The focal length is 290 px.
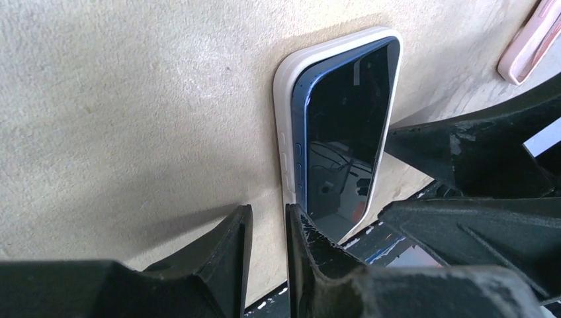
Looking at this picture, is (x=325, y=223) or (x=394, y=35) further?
(x=325, y=223)

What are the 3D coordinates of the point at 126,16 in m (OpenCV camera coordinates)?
(-0.045, -0.041, 0.080)

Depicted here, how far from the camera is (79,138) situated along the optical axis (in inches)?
3.49

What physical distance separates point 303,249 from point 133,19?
8.3cm

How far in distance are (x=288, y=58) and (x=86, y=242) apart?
10.7cm

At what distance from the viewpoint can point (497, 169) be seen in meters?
0.191

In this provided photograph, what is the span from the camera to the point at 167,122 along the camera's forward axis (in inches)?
4.06

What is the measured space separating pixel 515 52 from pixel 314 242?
0.293m

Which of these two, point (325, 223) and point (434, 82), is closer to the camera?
point (325, 223)

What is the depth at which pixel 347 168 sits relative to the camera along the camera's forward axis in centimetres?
16.9

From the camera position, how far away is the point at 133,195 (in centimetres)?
11.1

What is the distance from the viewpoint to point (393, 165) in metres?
0.246

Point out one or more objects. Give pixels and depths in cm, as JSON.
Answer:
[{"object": "white case", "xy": [283, 99], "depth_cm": 11.9}]

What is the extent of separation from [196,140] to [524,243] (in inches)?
5.96

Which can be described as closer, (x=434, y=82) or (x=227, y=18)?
(x=227, y=18)

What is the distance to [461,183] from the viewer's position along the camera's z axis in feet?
0.672

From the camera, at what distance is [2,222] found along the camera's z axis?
88 millimetres

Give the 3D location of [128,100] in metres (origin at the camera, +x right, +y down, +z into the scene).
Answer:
(-0.051, -0.020, 0.091)
